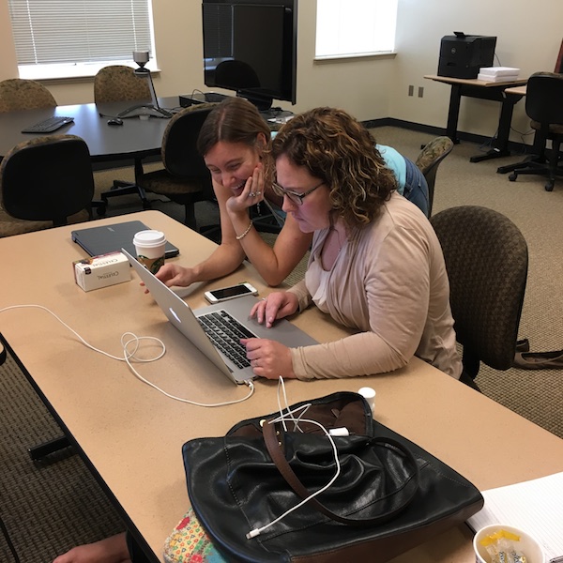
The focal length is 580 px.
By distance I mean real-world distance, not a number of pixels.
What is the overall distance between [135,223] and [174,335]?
730mm

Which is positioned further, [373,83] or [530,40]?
[373,83]

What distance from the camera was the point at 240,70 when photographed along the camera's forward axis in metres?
3.79

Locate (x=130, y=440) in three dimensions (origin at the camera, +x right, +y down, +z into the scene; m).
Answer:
(-0.27, 0.28, 1.04)

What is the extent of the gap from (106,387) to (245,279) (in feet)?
1.93

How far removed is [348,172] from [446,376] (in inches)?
18.6

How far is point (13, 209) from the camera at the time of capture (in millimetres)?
2668

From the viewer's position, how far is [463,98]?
6.12m

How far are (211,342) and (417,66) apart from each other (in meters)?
6.13

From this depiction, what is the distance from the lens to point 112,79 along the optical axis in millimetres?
4199

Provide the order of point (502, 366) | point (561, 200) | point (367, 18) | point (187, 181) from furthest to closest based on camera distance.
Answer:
point (367, 18), point (561, 200), point (187, 181), point (502, 366)

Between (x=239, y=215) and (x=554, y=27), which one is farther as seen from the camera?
(x=554, y=27)

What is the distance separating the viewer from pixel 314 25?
6016mm

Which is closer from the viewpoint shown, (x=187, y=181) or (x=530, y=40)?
(x=187, y=181)

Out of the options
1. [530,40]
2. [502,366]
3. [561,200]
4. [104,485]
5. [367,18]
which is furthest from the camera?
[367,18]

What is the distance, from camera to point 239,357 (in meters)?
1.26

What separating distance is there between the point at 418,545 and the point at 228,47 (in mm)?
3635

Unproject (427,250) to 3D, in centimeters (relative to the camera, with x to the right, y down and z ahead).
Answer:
(31, -7, 122)

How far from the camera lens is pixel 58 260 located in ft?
5.70

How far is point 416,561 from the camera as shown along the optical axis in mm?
810

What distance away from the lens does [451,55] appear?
216 inches

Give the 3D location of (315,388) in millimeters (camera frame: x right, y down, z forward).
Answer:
(69, 216, 1165)

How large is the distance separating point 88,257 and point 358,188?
36.4 inches
